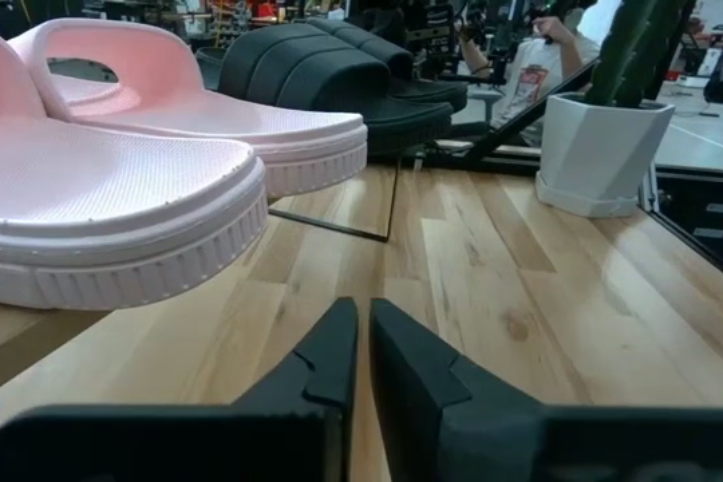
In the left-right direction, the black slide at (292, 68) is displaced from the claw by 3.2 cm to the left.
In the left-right direction, the pink slide at (307, 145) is displaced from the claw by 1.9 cm to the left.
The distance between the lens and the pink slide at (307, 145) is 16.3 cm.
In gripper coordinates, the vertical delta from the gripper's pointing axis to the pink slide at (307, 145) is 3.5 cm up.
